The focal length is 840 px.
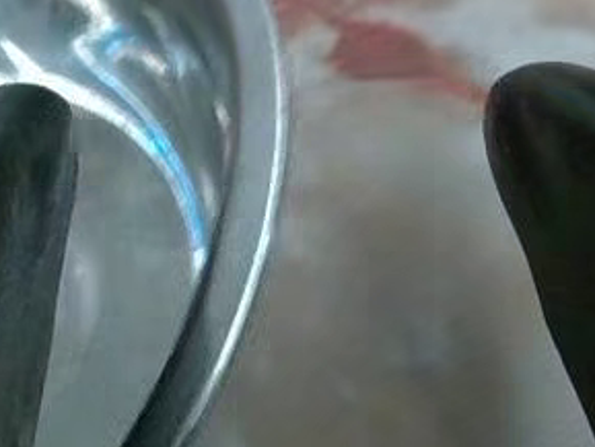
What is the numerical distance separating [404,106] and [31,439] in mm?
80

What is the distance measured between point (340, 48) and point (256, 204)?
0.07 m

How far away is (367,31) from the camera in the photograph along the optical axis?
14.8 centimetres

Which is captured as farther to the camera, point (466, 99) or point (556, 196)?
point (466, 99)

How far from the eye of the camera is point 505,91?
0.10 metres

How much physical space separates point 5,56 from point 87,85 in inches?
0.73

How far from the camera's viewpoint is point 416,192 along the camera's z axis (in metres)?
0.13

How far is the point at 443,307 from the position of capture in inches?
4.53

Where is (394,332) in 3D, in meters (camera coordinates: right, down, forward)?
(0.013, 0.015, 0.116)

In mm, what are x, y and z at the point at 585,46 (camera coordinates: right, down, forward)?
(46, -29, 134)

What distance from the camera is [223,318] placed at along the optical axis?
78mm

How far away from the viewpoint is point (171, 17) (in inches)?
5.09

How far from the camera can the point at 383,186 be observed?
0.13 m

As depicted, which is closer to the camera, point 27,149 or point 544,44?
point 27,149

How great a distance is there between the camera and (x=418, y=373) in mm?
112

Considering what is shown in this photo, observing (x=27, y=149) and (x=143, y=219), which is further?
(x=143, y=219)

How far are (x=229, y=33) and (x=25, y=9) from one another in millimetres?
68

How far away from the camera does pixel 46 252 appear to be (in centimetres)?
8.8

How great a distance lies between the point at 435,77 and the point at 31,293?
0.273 ft

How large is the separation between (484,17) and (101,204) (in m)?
0.07

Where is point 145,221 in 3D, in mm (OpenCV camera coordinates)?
(-26, 0, 140)
